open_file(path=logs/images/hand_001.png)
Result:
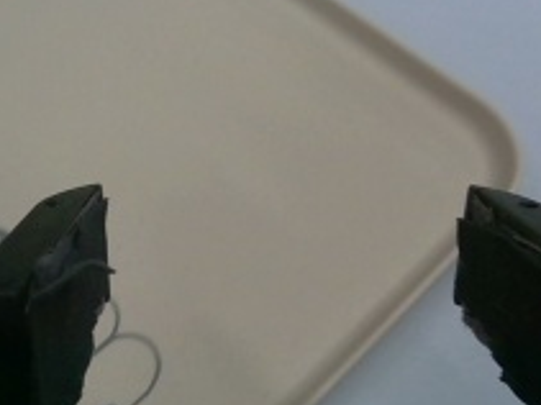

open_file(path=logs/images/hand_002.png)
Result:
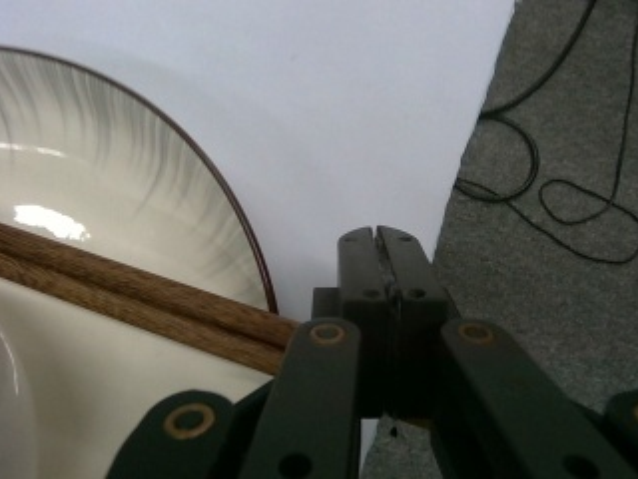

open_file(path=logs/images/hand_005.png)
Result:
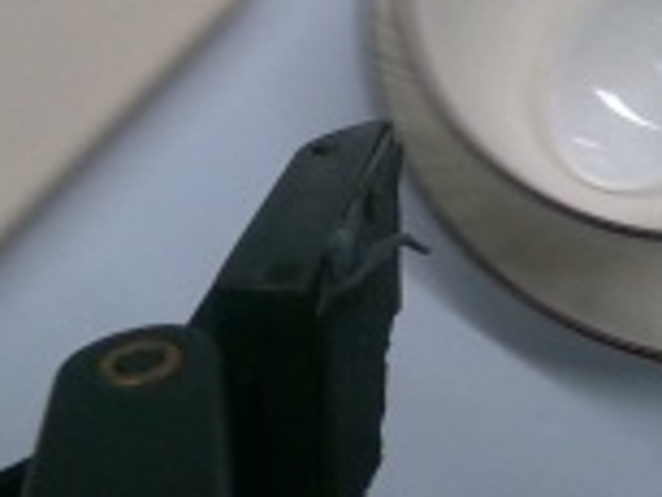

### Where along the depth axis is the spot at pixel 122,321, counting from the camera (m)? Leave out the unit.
0.261

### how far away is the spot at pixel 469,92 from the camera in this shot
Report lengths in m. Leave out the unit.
0.206

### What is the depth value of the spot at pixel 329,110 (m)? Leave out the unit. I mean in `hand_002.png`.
0.154

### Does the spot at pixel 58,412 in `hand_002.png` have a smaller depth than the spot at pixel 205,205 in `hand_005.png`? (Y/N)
Y.

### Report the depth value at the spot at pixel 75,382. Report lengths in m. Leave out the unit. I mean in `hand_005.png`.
0.073

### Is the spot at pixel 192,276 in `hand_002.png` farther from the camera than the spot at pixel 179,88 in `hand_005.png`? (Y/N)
N.

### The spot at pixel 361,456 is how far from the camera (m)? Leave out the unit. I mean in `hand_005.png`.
0.084

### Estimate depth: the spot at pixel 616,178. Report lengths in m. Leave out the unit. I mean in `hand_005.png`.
0.218

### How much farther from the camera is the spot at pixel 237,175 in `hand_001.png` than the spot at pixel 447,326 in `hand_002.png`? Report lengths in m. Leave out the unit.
0.153

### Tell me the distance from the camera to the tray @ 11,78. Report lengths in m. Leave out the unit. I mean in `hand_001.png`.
0.248

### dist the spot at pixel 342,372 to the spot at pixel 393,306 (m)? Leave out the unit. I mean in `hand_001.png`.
0.032

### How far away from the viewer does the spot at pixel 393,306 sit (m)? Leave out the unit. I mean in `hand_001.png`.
0.202

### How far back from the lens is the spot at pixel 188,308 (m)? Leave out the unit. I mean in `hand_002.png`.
0.110

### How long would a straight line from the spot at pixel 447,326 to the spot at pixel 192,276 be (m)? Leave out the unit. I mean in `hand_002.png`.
0.086

